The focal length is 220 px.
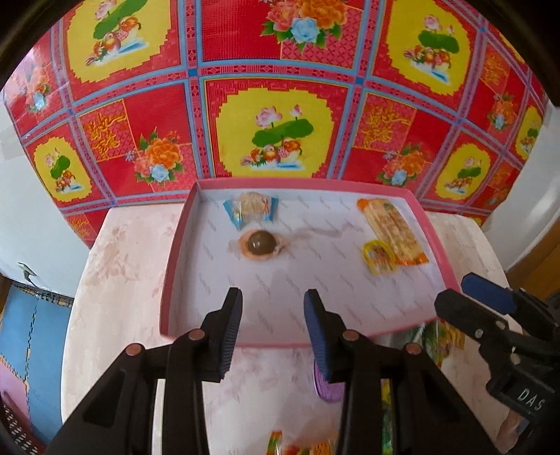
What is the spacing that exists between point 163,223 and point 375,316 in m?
0.25

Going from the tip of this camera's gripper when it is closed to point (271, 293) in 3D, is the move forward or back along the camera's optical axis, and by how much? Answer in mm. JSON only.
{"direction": "forward", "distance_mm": 55}

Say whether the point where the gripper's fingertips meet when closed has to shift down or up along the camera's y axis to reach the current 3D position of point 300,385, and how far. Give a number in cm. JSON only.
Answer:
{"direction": "down", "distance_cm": 8.1}

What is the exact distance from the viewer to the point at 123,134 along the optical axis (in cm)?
16.4

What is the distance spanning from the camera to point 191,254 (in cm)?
20.3

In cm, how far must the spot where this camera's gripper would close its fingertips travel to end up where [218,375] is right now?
7.1

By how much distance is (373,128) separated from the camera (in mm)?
185

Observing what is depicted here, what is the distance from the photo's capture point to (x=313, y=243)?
0.724 ft

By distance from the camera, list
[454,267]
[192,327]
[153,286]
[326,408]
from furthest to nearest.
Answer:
1. [454,267]
2. [153,286]
3. [192,327]
4. [326,408]

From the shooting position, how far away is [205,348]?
7.1cm

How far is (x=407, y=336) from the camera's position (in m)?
0.14

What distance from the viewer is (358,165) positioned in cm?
22.4

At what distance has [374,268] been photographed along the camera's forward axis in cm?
18.7

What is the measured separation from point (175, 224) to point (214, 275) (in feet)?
0.28

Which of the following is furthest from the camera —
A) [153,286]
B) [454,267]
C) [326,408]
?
[454,267]

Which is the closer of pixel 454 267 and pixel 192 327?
pixel 192 327

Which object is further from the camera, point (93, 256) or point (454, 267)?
point (454, 267)

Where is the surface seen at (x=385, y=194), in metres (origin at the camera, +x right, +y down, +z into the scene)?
(0.153, -0.059, 0.253)

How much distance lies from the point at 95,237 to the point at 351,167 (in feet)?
1.36

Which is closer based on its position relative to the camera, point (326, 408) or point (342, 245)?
point (326, 408)

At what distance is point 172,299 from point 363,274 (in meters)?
0.18

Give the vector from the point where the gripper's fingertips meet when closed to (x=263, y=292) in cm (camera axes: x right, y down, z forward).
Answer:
(-0.6, 1.3, 5.5)

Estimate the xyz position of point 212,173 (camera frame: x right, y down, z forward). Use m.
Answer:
(-0.065, -0.073, 0.226)

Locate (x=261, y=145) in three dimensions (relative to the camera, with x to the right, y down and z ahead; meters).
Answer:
(-0.009, -0.095, 0.203)

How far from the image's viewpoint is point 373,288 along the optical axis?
19.2cm

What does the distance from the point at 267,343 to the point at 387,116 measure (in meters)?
0.24

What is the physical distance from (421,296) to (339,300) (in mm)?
102
